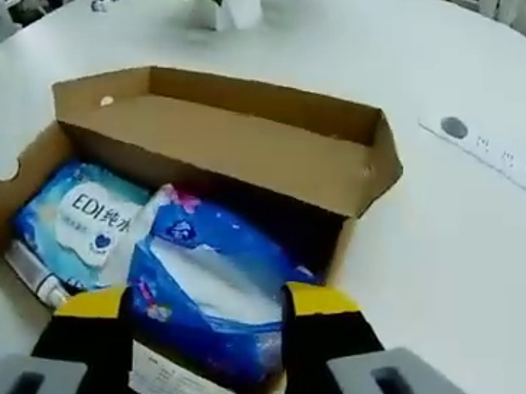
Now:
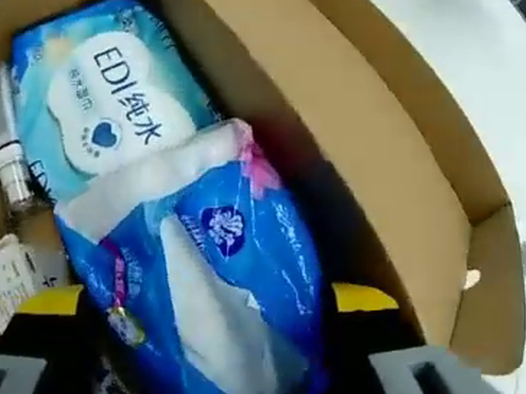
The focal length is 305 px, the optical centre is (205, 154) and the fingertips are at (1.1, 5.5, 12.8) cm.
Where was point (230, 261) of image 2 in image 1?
[192, 240]
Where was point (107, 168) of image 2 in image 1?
[113, 255]
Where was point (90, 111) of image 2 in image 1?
[87, 234]
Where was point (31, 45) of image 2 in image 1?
[29, 216]
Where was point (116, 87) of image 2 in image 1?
[95, 214]
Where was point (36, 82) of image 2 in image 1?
[46, 235]
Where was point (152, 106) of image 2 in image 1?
[120, 212]
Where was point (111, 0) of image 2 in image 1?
[64, 169]
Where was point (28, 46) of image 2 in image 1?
[28, 218]
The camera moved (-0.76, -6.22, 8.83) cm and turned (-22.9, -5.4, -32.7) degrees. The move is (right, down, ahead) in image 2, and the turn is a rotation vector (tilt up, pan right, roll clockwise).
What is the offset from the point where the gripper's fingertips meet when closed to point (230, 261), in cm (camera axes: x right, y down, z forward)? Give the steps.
Match in image 1: (192, 240)
Lens distortion: small
Corrected for the turn = (192, 240) rotated by (22.9, 5.4, 32.7) degrees = (210, 110)
Shift in y = 110 - 261 = -151 px
Pixels from centre = 110 - 154 = -44 px
Depth = (focal length * move down - pixels from centre * move ahead) / shift = (305 * (-6.22) - (-44) * 8.83) / (-151) = (-1897.1 - (-388.52)) / (-151) = -1508.58 / (-151) = 10.0 cm
Right of the camera: about 0.9 cm
Down from the camera: about 3.7 cm
Offset = (right, down, depth) - fingertips = (0.9, 3.7, 10.0) - (1.1, 5.5, 12.8) = (-0.2, -1.8, -2.8) cm
If I closed now, would that point be between the fingertips? no
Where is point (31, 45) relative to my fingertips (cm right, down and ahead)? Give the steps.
Match in image 1: (29, 216)
Lens distortion: too large to triangulate
Depth by eye: about 17.5 cm
Right of the camera: about -11.9 cm
Down from the camera: about -7.5 cm
Offset = (right, down, depth) - fingertips = (-11.9, -7.5, 17.5) - (1.1, 5.5, 12.8) = (-13.0, -13.0, 4.7) cm
If I closed now, would that point be between the fingertips? no
